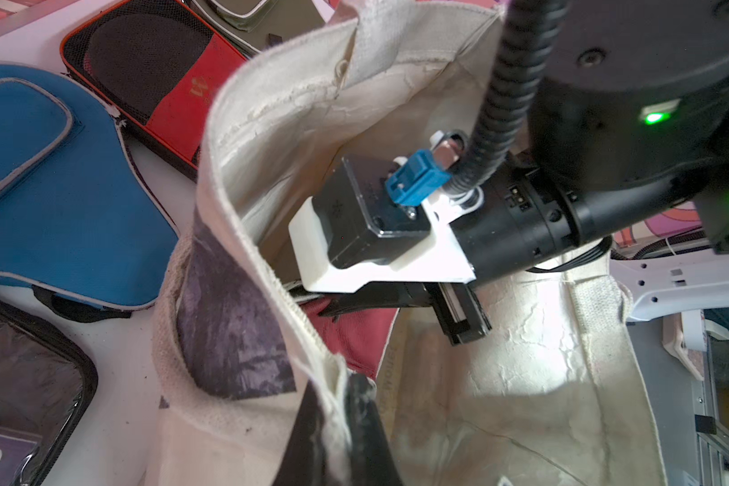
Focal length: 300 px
How far should the hand move laterally to line up with the blue case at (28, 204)? Give it in centimeters. 27.9 to the left
Forward gap along the gripper's pointing direction between gripper tips and the blue case? Give it in centimeters. 19.4
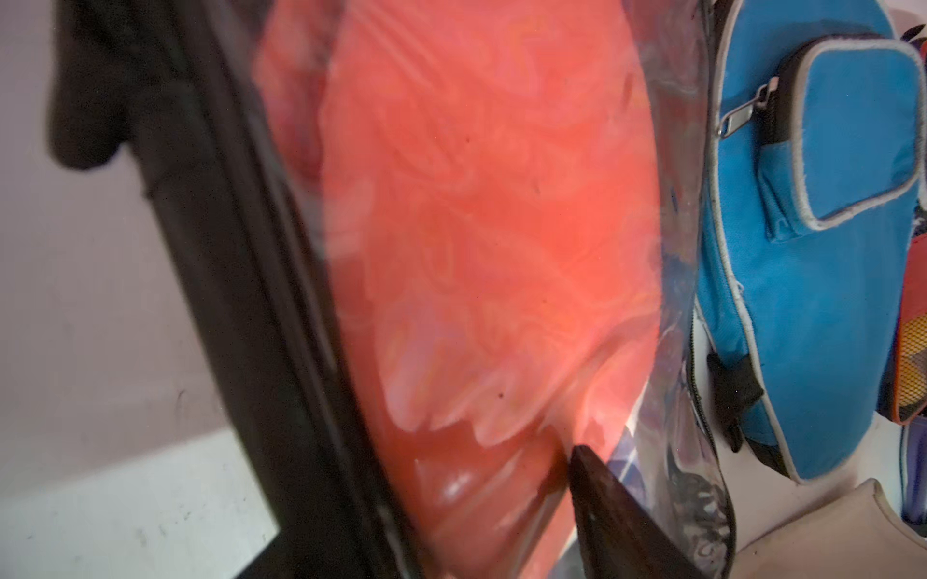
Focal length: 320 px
How far should the hand move laterally to line up with the black strap at (738, 391)? Give it in centimeters. 16.7 to the right
Forward gap along the gripper's pointing direction between gripper tips and the black strap at (738, 391)? Give it in centimeters. 8.6
